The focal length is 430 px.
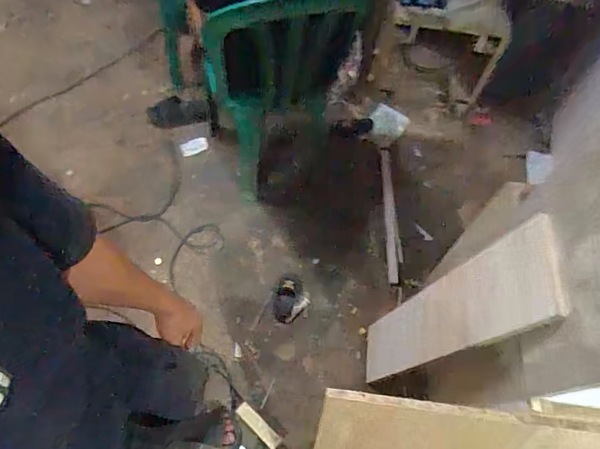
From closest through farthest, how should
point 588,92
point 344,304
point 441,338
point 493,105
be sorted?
1. point 441,338
2. point 344,304
3. point 588,92
4. point 493,105

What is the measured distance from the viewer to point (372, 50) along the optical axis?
6.317 feet

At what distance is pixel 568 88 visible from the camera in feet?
5.485

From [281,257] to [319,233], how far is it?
0.182 m

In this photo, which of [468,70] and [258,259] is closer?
[258,259]

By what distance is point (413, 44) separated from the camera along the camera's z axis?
1.793 meters

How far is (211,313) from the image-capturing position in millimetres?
1423

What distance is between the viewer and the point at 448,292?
106.7 centimetres

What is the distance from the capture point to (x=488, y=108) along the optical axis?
6.109 ft

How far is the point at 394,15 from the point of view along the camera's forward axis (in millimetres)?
1717

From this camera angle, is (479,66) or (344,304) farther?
(479,66)

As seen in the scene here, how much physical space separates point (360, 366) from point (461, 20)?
129.2 cm

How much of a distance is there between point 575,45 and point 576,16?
108 mm

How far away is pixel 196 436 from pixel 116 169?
43.63 inches

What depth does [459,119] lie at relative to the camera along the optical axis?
1.907 m

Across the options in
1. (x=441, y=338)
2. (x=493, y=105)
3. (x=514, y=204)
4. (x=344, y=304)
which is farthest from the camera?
(x=493, y=105)

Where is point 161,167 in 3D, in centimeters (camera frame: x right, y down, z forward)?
(-57.5, -23.7, 176.7)

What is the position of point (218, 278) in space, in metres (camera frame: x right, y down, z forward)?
(-0.290, 0.192, 1.512)

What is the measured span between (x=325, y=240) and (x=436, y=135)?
0.786 m

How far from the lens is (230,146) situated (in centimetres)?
175.2

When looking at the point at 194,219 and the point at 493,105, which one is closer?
the point at 194,219

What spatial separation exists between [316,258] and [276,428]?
58.8 cm

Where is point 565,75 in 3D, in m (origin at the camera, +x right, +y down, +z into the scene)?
(0.957, -0.537, 1.642)
